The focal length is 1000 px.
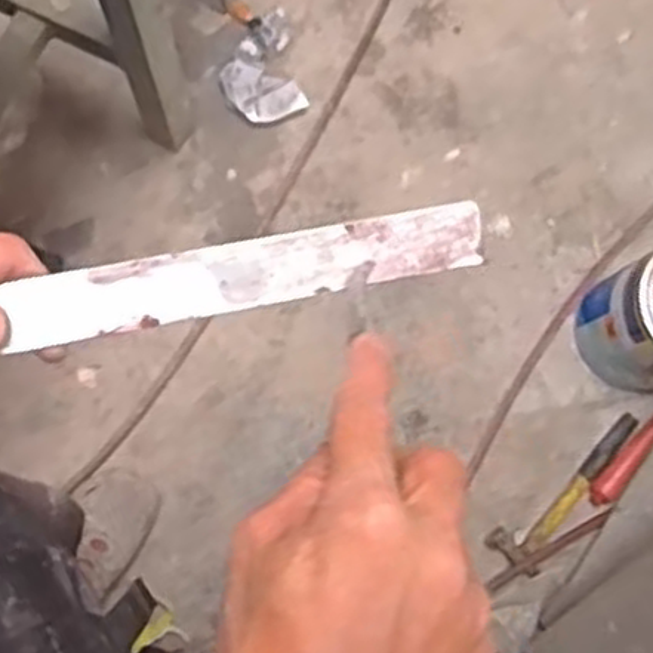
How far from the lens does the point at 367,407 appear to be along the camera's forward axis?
0.342 metres

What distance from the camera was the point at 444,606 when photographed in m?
0.315

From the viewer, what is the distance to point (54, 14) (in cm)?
115.6

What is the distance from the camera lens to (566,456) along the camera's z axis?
1.405m

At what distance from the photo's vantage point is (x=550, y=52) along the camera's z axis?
5.007 feet

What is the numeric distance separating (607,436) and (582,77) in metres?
0.532

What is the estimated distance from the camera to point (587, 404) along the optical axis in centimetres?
143.0

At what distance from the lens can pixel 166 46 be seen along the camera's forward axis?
118.0 centimetres

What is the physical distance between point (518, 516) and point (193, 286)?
3.574 ft

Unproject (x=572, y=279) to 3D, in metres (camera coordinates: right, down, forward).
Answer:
(0.342, -0.068, 1.457)

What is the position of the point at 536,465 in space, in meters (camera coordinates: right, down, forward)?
(0.281, 0.188, 1.401)

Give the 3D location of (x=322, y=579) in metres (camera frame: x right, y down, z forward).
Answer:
(-0.002, 0.077, 0.308)

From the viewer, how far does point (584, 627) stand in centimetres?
106.1

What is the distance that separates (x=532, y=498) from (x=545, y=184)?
44.9 cm

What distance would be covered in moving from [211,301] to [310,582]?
0.111 m

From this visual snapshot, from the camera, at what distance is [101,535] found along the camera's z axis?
1.286m
